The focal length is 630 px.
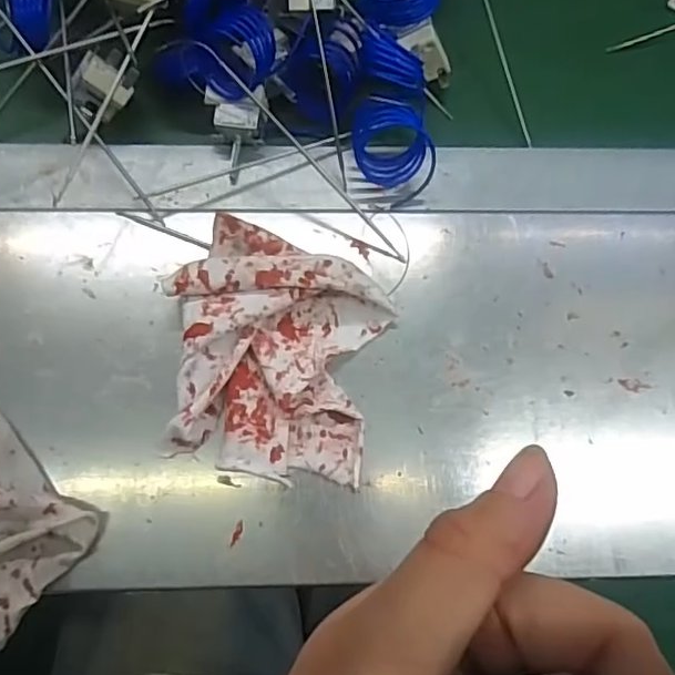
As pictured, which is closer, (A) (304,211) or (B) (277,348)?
(B) (277,348)

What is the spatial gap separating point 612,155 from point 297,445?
28.7 centimetres

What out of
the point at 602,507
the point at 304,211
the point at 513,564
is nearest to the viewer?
the point at 513,564

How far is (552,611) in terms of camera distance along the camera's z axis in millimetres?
130

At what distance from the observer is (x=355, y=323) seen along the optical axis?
371 millimetres

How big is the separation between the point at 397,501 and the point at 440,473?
0.095 ft

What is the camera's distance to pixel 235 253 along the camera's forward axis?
1.179 ft

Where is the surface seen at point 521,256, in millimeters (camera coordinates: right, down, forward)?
(115, -51, 393)

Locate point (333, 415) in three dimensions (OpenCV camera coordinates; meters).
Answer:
(-0.002, 0.044, 0.352)

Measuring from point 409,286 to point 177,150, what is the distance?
17.7cm

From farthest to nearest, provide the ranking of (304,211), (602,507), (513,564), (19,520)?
(304,211) > (602,507) > (19,520) > (513,564)

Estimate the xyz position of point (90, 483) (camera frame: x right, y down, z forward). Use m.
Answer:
(-0.134, 0.080, 0.340)

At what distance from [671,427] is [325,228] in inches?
9.27

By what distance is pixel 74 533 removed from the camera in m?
0.32

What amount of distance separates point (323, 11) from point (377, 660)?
37.8cm

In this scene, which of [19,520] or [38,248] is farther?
[38,248]

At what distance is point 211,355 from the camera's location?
0.34 meters

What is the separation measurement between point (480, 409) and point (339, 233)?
138 mm

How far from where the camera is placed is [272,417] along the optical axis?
0.35m

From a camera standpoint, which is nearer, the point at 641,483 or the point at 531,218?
the point at 641,483

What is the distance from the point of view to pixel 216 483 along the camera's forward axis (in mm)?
344

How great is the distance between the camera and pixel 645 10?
18.63 inches

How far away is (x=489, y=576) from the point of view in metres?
0.13
